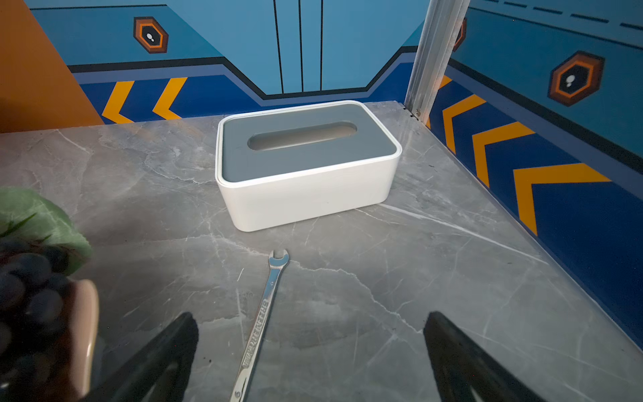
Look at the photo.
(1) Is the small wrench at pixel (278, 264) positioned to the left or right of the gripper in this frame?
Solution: left
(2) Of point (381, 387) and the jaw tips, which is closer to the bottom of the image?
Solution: point (381, 387)
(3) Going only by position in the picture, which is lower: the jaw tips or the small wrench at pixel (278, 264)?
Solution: the jaw tips
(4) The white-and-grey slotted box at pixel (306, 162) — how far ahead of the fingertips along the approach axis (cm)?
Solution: 13.7 cm
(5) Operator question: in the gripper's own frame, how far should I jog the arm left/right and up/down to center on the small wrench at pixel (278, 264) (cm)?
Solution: 3.0 cm left and 5.5 cm down
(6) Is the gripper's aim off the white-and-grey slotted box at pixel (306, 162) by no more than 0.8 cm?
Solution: no
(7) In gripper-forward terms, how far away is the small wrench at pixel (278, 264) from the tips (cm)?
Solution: 9.2 cm
